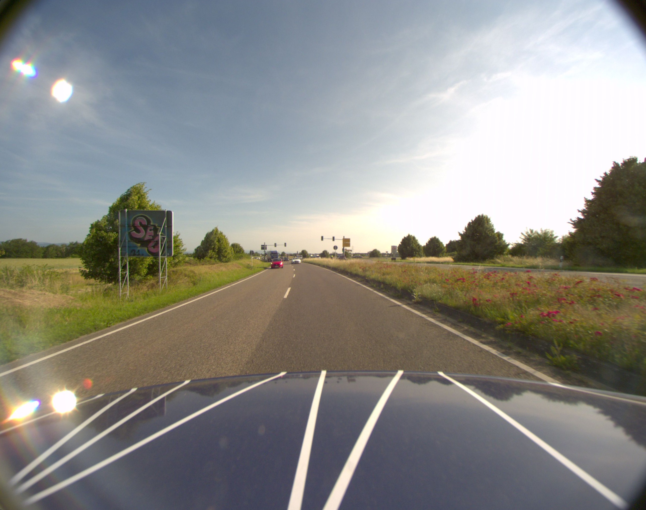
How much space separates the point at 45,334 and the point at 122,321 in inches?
52.9

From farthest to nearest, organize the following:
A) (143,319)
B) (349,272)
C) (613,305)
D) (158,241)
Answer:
(349,272), (158,241), (143,319), (613,305)

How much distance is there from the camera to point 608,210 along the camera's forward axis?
62.3ft

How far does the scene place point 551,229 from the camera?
41.3 meters

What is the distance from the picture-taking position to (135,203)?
1417cm

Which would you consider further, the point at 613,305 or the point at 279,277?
the point at 279,277

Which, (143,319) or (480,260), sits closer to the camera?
(143,319)

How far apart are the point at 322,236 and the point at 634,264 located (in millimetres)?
57952

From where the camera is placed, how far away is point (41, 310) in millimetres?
6129

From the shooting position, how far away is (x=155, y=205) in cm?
1586

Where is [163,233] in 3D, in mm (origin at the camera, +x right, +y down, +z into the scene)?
(-8047, -1212, 11329)

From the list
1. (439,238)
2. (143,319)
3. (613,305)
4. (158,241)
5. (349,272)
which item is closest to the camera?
(613,305)

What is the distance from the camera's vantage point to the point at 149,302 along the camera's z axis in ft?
30.9

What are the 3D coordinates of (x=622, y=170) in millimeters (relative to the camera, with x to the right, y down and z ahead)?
(25748, -7515, 19556)

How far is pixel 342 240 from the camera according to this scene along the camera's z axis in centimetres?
7047

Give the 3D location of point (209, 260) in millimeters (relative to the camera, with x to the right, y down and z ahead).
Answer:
(-12753, 342, 25267)

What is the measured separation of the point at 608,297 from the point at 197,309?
11.3 metres

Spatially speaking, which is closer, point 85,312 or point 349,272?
point 85,312

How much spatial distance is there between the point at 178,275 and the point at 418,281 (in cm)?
1393

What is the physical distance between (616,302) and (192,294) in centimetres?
1326

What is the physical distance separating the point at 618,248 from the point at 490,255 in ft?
47.8

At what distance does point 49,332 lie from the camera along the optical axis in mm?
5314

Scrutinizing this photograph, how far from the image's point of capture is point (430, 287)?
810 centimetres
